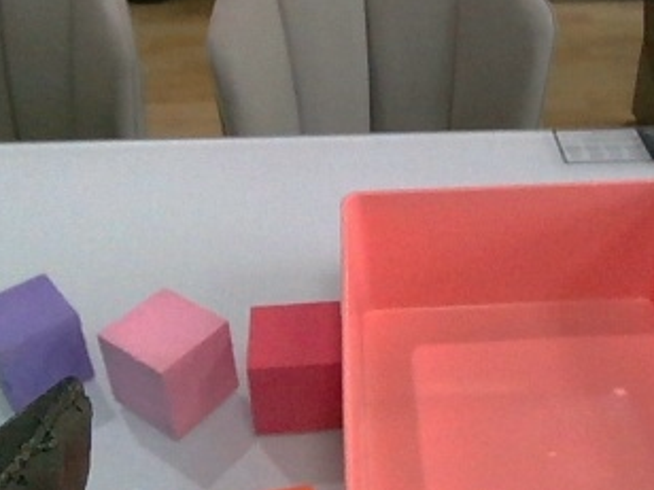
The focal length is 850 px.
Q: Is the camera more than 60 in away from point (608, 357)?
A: no
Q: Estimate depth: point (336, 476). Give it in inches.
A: about 20.8 in
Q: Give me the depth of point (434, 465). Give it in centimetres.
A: about 52.6 cm
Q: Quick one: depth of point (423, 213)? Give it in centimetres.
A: about 60.7 cm
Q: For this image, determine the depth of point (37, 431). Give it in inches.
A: about 3.5 in
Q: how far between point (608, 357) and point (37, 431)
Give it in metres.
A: about 0.561 m
